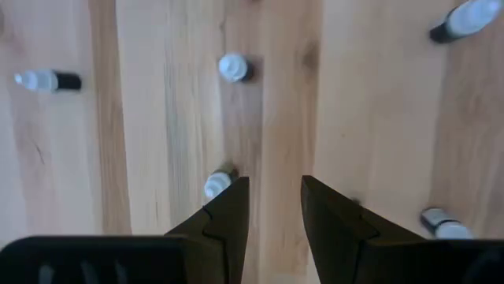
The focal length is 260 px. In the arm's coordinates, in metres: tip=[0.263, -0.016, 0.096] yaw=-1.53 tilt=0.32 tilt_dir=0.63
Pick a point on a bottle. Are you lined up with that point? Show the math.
Bottle: at (216, 184)
Spot straight below the gripper: (289, 157)
Error right in the image ≈ -0.052 m
Error up in the image ≈ -0.016 m
Image right, in the arm's axes = (cos(yaw), sin(yaw)) = (cos(-1.53), sin(-1.53)) = (0.041, -0.999)
Image up, in the arm's axes = (-sin(yaw), cos(yaw)) = (0.999, 0.041)
Move = error right * image right + error up * image up = -0.052 * (0.041, -0.999) + (-0.016) * (0.999, 0.041) = (-0.018, 0.051) m
Goal = tip + move = (0.263, -0.016) + (-0.018, 0.051) = (0.245, 0.035) m
Length of the move = sqrt((-0.018)^2 + 0.051^2) = 0.054 m
Lined up (within 0.02 m)? 0.054 >= 0.02, so no
